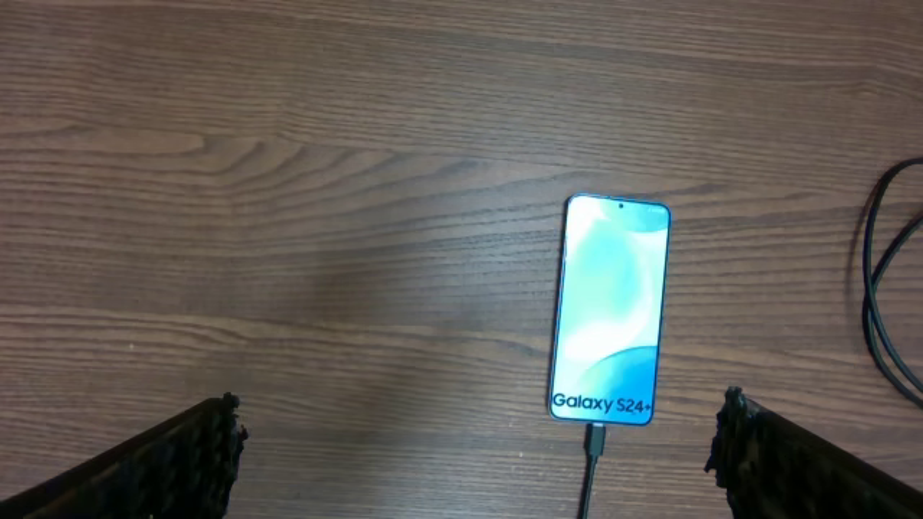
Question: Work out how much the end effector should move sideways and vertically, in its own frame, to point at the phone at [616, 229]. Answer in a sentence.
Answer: The sideways and vertical offset from the gripper's axis to the phone at [616, 229] is 10.8 cm to the right and 5.3 cm down.

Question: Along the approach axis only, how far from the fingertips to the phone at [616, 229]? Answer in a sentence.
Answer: The gripper's remaining advance to be level with the phone at [616, 229] is 23.5 cm.

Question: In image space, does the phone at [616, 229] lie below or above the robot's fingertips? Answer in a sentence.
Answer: In the photo, the phone at [616, 229] is above the robot's fingertips.

